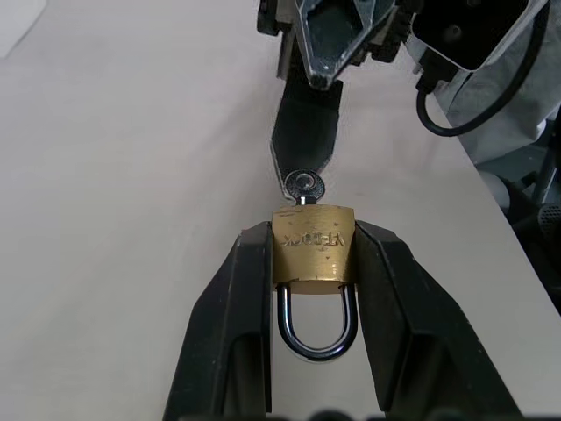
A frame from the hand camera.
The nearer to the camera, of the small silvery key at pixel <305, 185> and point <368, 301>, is point <368, 301>.
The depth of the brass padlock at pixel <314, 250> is 8.7 centimetres.
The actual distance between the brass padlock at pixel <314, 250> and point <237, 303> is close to 2.9 centimetres.
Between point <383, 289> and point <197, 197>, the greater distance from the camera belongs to point <197, 197>.
